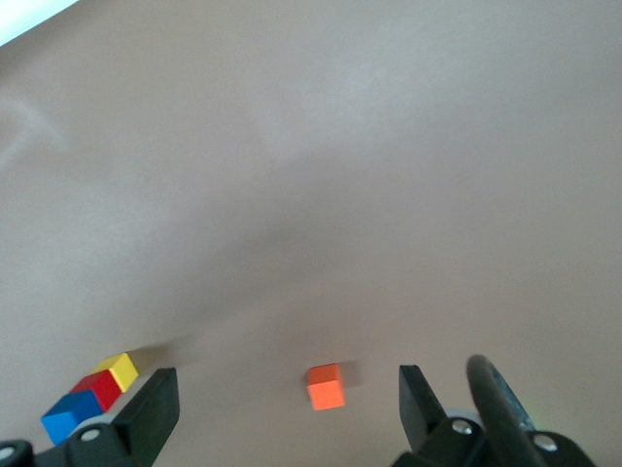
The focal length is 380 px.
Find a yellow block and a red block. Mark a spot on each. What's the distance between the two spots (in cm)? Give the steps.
Yellow block: at (123, 372), depth ~ 63.7 cm
Red block: at (102, 383), depth ~ 58.7 cm
Gap in the image plane ~ 0.9 cm
Depth gap = 63.7 - 58.7 = 5.0 cm
Distance = sqrt(gap in the image plane**2 + depth gap**2) = sqrt(0.9**2 + 5.0**2) = 5.1 cm
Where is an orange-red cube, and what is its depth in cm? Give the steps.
Position in the image: (325, 384)
Edge pixels: (321, 366), (328, 407)
Apparent size = sqrt((328 - 321)**2 + (407 - 366)**2) = 42 px
Actual size ~ 6.5 cm
Depth = focal length * actual size / apparent size = 380 * 6.5 / 42 = 58.8 cm
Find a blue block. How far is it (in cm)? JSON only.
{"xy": [76, 408], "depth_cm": 52.9}
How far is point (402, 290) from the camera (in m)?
0.61
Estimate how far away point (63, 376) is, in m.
0.68
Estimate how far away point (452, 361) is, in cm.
63.8
